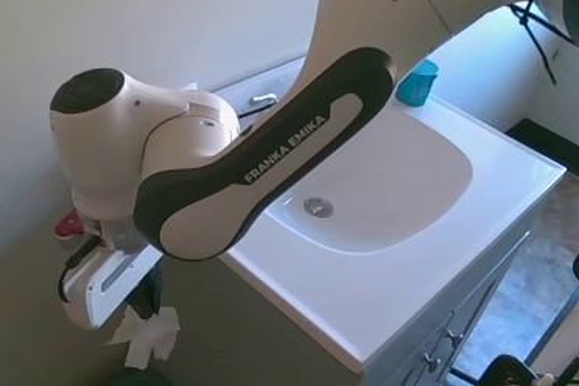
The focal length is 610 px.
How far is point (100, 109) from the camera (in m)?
0.54
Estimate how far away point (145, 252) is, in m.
0.71
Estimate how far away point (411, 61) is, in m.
0.50
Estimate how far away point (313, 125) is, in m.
0.49
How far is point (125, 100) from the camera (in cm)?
55.0
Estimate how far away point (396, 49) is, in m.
0.48
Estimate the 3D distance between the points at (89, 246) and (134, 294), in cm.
13.2
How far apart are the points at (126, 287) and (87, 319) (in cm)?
6.1
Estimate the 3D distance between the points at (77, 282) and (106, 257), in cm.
4.0
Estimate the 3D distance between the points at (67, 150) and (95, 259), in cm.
13.5
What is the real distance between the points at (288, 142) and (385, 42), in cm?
10.7
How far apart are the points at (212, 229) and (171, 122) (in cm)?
12.1
